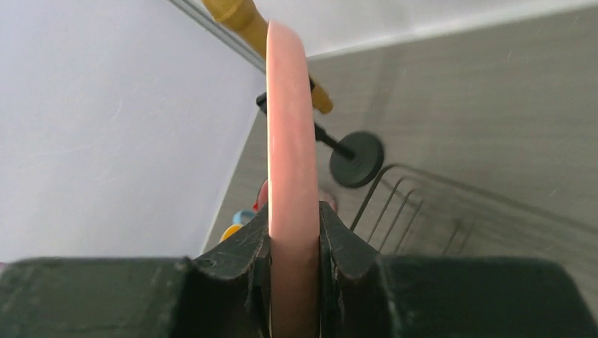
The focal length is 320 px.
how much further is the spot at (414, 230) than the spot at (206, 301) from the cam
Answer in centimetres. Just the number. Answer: 41.5
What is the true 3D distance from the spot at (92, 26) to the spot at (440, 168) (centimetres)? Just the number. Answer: 74.4
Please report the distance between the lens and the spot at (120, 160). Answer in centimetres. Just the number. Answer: 73.5
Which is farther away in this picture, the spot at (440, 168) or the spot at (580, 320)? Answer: spot at (440, 168)
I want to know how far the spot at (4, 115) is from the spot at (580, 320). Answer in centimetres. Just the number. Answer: 81.7
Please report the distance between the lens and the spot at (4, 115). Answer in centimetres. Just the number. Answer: 59.6
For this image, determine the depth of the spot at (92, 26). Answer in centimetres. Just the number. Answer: 67.2
